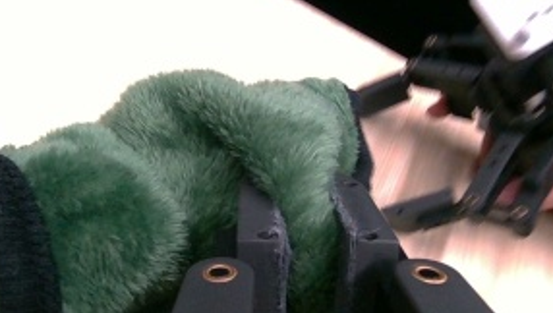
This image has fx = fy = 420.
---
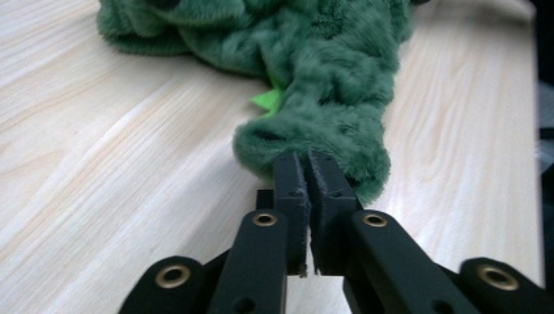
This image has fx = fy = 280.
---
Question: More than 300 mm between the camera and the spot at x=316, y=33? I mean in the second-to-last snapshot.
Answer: Yep

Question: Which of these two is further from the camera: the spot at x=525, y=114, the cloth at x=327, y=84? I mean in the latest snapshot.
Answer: The spot at x=525, y=114

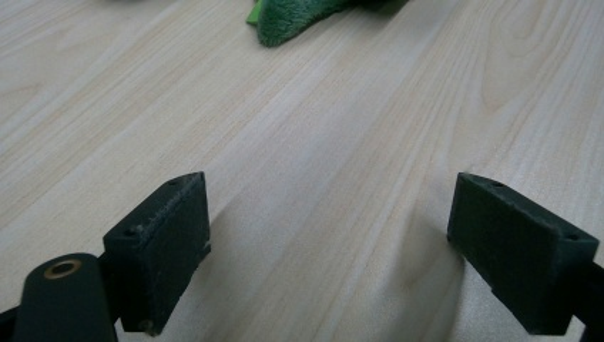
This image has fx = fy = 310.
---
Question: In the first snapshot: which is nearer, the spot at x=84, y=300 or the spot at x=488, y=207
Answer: The spot at x=84, y=300

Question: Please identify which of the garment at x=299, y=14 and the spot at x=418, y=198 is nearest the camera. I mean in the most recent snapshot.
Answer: The spot at x=418, y=198

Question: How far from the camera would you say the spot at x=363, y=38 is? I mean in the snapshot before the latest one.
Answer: Approximately 162 mm

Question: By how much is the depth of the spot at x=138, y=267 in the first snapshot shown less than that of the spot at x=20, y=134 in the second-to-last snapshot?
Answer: 45 mm

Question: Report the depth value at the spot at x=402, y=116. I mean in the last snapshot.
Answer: Approximately 127 mm

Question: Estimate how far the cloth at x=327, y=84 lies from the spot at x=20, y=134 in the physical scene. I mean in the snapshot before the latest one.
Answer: Approximately 154 mm

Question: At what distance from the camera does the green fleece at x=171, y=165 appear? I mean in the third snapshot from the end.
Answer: Approximately 104 mm

